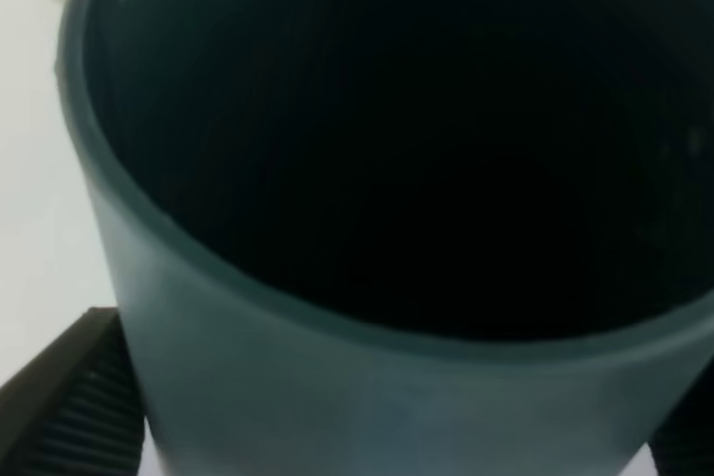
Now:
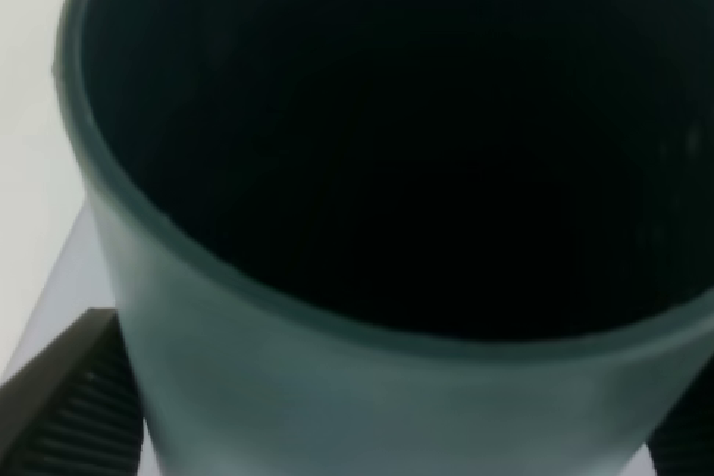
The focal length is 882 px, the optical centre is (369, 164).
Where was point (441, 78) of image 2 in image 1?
[393, 62]
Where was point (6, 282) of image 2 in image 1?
hidden
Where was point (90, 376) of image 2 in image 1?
on the gripper
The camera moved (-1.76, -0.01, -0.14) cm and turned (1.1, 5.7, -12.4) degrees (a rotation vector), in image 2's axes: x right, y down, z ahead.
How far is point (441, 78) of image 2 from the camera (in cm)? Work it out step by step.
Match in image 1: (393, 62)
Lens distortion: small
Corrected for the turn = (393, 62) rotated by (-1.1, -5.7, 12.4) degrees = (325, 77)
Parallax in x = 325 - 441 = -116 px
Pixels from centre = 325 - 369 = -44 px
Depth = (focal length · move right - pixels from centre · move ahead) / parallax = (882 · (-1.76) - (-44) · (-0.14)) / (-116) = (-1552.32 - 6.16) / (-116) = -1558.48 / (-116) = 13.4 cm
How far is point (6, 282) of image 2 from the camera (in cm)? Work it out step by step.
Match in image 1: hidden, so can't triangulate
Estimated depth ≈ 37.3 cm
